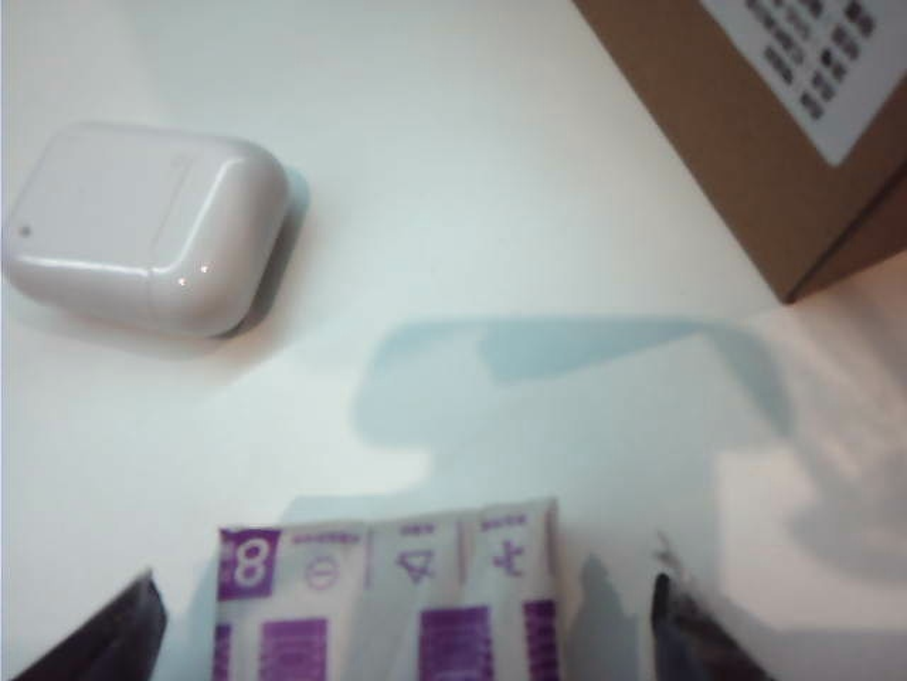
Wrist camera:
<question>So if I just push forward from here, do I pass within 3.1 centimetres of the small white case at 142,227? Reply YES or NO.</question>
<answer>NO</answer>
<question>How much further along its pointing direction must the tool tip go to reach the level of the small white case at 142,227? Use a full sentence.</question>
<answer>The forward offset of the small white case at 142,227 from the gripper's fingertips along the gripper's axis is 0.054 metres.</answer>
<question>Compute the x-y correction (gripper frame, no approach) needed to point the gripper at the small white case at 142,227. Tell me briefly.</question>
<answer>The gripper should go 0.053 metres left and 0.038 metres up.</answer>
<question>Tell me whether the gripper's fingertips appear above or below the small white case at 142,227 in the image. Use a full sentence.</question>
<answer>The gripper's fingertips appear below the small white case at 142,227 in the image.</answer>
